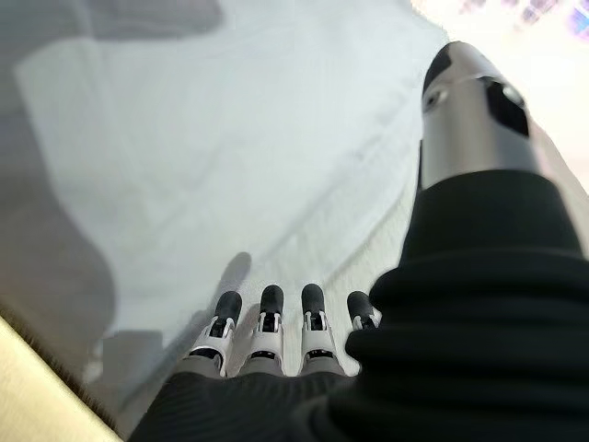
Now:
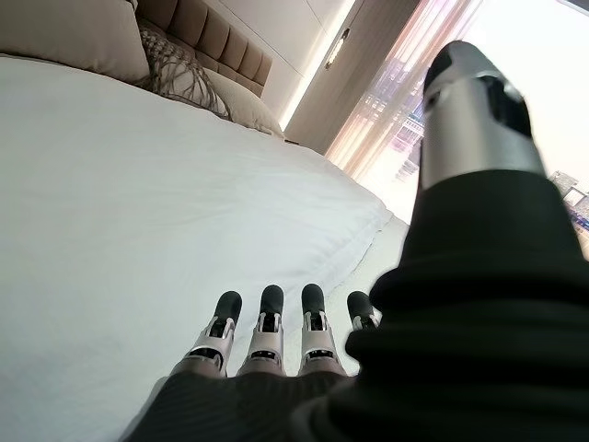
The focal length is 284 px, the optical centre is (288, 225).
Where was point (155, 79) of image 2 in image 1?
out of view
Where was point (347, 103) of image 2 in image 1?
out of view
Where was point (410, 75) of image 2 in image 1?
out of view
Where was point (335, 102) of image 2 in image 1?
out of view
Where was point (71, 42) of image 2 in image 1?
out of view
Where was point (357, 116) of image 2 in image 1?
out of view
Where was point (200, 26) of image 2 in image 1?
out of view
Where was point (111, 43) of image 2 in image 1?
out of view
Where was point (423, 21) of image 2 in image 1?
out of view
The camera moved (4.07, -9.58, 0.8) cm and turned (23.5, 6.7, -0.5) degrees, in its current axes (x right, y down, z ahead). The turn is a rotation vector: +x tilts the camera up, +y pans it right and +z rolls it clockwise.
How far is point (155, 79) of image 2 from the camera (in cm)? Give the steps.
Same point in image 1: out of view, so can't triangulate
Estimated depth ~ 100.2 cm
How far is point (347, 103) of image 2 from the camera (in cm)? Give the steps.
Same point in image 1: out of view, so can't triangulate
Estimated depth ~ 269.5 cm
